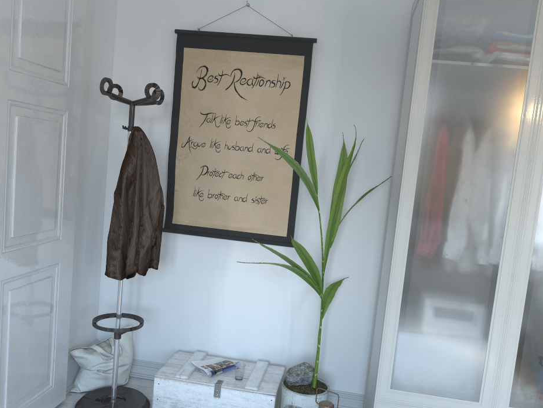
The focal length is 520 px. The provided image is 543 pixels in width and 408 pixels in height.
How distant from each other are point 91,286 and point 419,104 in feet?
6.86

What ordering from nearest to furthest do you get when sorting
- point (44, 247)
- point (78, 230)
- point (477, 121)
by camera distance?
point (44, 247) < point (78, 230) < point (477, 121)

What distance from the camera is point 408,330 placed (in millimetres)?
4259

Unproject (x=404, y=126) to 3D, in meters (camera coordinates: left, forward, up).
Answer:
(-0.60, 2.34, 0.35)

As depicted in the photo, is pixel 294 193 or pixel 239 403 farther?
pixel 294 193

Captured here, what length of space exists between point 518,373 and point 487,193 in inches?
55.6

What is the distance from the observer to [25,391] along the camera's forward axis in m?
2.33

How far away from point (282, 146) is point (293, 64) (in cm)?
44

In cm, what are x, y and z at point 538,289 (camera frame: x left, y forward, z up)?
(-197, 379, -63)

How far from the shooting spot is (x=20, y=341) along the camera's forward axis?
7.38ft

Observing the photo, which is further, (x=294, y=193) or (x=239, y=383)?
(x=294, y=193)

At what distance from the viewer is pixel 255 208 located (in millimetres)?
2919

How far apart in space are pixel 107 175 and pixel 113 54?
0.69 m

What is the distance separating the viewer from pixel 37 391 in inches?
95.9

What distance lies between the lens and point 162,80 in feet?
9.79

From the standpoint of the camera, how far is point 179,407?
8.70 ft

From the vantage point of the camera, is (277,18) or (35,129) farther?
(277,18)

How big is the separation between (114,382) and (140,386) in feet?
1.07

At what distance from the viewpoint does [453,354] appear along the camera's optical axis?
3953 millimetres

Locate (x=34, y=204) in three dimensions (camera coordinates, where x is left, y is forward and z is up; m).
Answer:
(1.03, 2.26, 0.00)

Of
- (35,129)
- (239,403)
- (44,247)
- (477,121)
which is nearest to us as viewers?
(35,129)

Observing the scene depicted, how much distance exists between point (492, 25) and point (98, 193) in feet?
12.8

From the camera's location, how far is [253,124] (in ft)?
9.46
